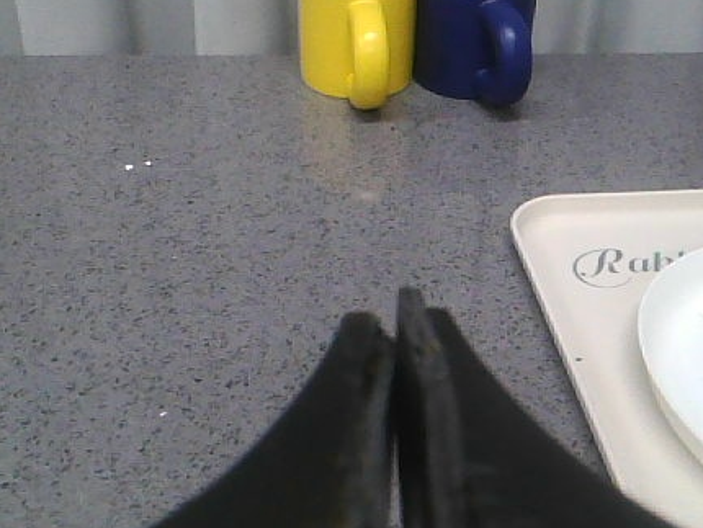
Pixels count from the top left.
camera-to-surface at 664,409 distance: 0.328 m
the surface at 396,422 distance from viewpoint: 0.114 m
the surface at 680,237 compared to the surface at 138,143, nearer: The surface at 680,237
